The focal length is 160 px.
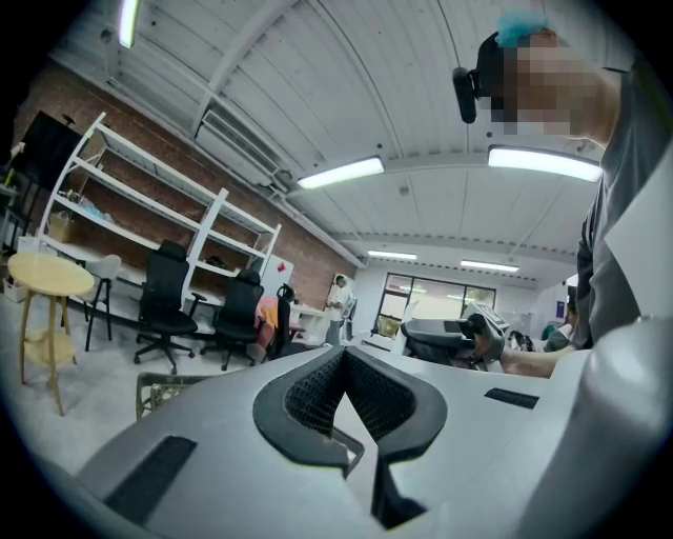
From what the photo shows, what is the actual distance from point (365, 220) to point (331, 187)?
1.060 m

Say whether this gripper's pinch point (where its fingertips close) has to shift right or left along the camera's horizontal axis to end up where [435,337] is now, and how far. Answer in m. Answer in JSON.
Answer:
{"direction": "right", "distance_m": 0.116}

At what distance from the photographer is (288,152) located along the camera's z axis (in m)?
1.903

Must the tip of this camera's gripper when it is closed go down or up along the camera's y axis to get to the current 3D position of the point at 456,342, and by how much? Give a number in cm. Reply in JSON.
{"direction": "down", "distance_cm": 4.6}

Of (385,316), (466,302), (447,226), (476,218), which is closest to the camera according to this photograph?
(476,218)

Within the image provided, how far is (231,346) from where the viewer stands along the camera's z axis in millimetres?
1580

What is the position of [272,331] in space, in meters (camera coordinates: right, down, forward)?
(-0.810, 0.751, 1.756)

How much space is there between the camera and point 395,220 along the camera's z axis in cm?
289.2

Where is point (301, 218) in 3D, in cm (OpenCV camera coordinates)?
(-78.9, -100.8, 307.9)

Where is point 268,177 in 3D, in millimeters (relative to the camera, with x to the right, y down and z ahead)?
(-1105, -1404, 2140)

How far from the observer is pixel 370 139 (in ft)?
4.795

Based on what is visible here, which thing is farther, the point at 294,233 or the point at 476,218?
the point at 294,233

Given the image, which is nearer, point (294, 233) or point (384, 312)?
point (294, 233)

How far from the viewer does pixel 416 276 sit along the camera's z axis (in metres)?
4.741

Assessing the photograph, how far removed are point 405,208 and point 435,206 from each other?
0.501 m

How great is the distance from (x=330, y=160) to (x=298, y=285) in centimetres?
266.9

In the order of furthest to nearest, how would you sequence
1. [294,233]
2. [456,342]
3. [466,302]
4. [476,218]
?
[466,302] → [294,233] → [476,218] → [456,342]

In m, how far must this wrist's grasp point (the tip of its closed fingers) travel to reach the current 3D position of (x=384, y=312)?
5.414

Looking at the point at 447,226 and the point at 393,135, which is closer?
the point at 393,135

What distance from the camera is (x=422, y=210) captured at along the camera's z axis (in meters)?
2.338

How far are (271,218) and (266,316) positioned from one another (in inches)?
72.96

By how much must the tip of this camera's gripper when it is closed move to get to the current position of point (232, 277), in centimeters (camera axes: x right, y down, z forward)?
(-143.3, 6.5, 176.9)

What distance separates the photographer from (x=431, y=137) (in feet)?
3.909

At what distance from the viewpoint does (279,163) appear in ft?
6.826

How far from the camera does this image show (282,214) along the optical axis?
306.1cm

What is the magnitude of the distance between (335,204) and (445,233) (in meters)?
2.179

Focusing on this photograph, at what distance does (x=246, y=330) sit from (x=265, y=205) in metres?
2.210
